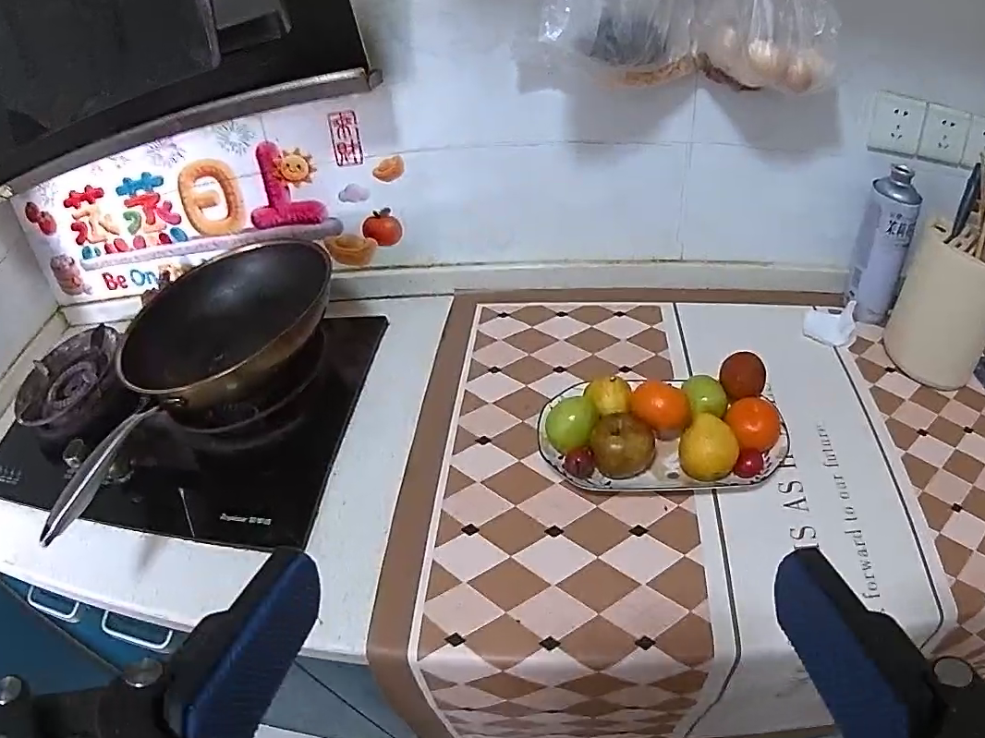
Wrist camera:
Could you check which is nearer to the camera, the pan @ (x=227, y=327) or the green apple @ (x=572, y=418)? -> The green apple.
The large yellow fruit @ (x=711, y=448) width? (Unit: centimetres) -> 6.1 centimetres.
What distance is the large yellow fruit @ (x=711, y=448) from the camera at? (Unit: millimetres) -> 541 millimetres.
